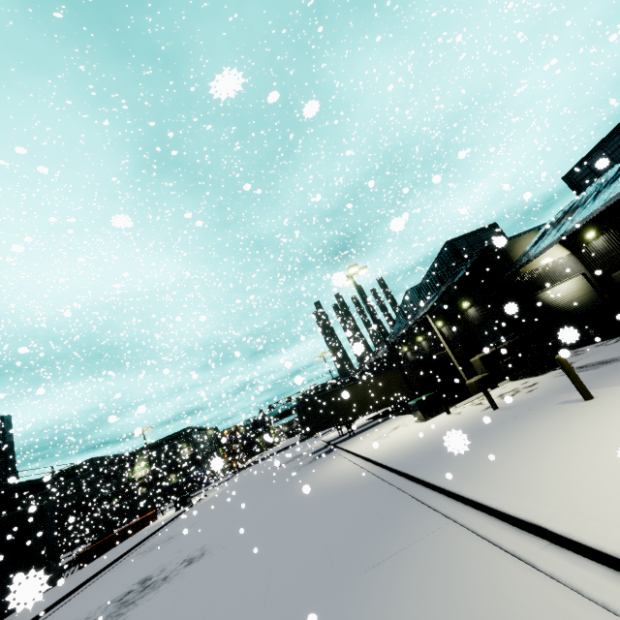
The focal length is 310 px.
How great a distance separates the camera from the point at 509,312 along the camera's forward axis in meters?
4.61

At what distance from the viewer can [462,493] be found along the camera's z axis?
5.79 meters

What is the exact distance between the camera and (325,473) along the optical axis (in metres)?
16.2

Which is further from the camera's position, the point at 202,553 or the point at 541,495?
the point at 202,553

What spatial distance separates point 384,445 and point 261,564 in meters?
8.41

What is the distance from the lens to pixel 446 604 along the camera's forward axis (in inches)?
149

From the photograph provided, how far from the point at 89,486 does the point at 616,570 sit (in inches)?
3398

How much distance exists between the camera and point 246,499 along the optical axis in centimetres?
2019

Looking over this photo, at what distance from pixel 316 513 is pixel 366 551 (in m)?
4.48

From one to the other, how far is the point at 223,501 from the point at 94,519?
41713 millimetres

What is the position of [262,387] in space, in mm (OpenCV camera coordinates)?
(-1103, 1793, 7129)

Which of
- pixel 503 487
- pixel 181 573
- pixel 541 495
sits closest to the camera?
pixel 541 495

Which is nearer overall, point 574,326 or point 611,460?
point 611,460

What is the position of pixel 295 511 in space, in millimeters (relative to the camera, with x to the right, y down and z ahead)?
(-520, 7442, 11477)

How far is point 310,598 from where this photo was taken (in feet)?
17.4

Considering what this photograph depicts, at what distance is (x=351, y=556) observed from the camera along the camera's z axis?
19.9 feet

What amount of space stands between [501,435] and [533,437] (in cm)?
124

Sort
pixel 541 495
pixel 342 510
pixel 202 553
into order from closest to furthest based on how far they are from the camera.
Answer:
pixel 541 495
pixel 342 510
pixel 202 553

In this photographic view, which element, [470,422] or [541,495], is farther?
[470,422]

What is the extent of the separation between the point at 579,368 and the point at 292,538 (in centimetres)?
1255

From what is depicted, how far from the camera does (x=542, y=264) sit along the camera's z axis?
21.3 m

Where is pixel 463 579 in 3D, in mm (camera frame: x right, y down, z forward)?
(2006, 3525, 4051)

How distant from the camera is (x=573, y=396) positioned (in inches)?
338
